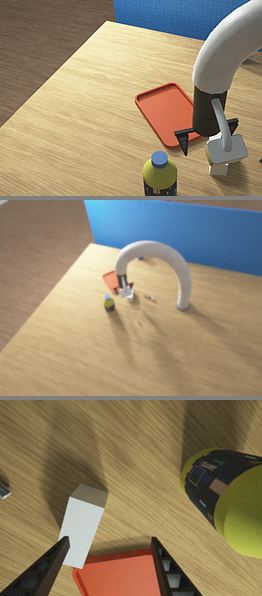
Is the bottle near (249, 501) set back farther from the camera than the block near (82, 522)? Return a boolean.
=> false
Find the difference in distance from the camera, point (217, 559) versus point (151, 501). I need it in centimeters.
=> about 4.1 cm
If you stretched a string from the bottle near (249, 501) straight to the block near (82, 522), how long would it be? I need it in centimeters.
=> about 13.6 cm
is point (225, 408) further away than 9 cm from cam
Return a boolean.
=> true
Check: point (208, 450) nearer than 30 cm to camera? Return a boolean.
=> true
In this picture, how far from the camera is point (230, 424)? I need it in centimeters.
=> about 15.9 cm
Please estimate how far point (217, 559) lies from point (230, 424). I need it in centimeters.
=> about 18.5 cm
